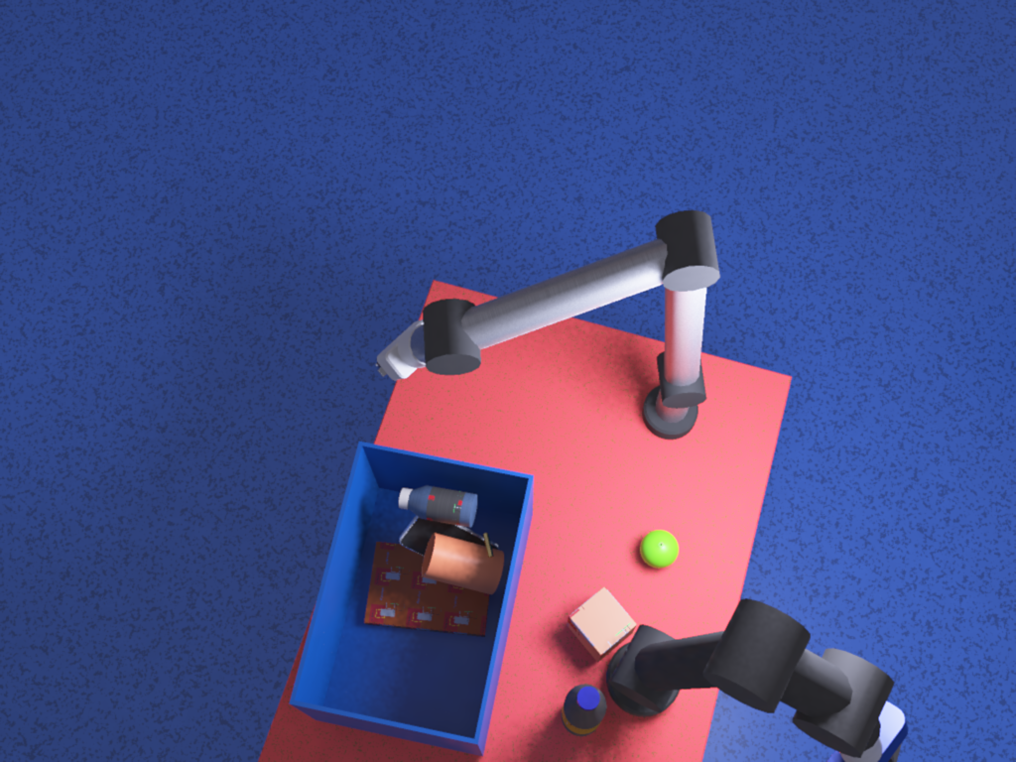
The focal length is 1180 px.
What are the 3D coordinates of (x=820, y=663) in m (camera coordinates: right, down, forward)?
(0.348, 0.315, 1.321)

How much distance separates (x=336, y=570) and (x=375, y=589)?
0.150m

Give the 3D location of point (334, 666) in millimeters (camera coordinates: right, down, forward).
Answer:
(-267, 439, 1822)

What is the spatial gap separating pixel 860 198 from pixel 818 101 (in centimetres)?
30.1

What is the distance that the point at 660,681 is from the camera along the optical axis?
1.567 m

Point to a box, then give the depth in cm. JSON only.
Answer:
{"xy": [601, 624], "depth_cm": 176.6}

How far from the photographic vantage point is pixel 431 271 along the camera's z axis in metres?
2.912

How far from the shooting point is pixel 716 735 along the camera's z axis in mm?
2501

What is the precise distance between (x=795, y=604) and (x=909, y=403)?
0.563 m

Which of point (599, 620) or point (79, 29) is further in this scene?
point (79, 29)

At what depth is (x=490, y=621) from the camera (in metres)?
1.845

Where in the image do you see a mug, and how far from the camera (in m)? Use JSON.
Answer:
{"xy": [462, 564], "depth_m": 1.734}

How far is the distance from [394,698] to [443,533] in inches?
10.42

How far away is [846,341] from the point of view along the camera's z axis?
9.282ft

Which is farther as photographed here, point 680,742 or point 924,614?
point 924,614

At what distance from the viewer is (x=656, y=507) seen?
75.26 inches

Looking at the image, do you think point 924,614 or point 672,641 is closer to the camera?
point 672,641

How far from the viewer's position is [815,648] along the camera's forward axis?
8.415ft

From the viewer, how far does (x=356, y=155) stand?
3037 millimetres
